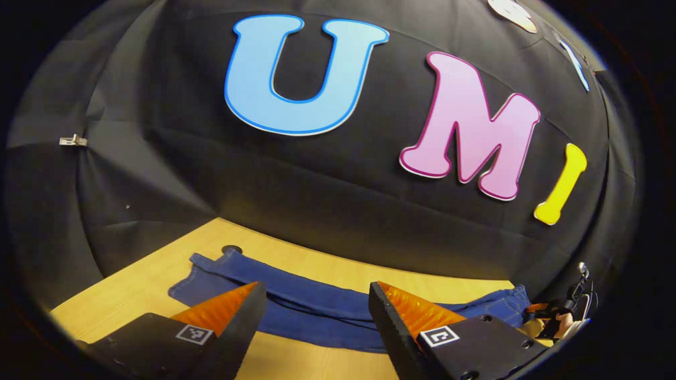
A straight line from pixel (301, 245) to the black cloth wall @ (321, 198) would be 0.18 m long.
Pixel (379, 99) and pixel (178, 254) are 0.57 m apart.
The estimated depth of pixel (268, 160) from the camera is 0.45 m.
